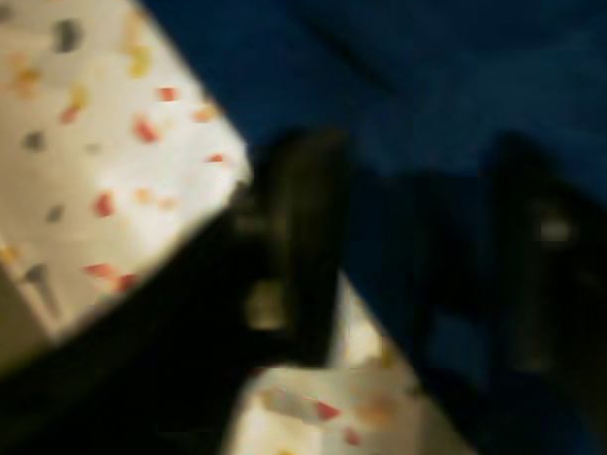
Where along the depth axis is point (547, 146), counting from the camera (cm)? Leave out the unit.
14.3
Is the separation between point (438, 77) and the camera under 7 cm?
No
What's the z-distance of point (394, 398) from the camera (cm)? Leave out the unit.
17.6
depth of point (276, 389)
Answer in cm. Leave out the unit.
19.7
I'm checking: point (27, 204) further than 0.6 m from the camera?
No
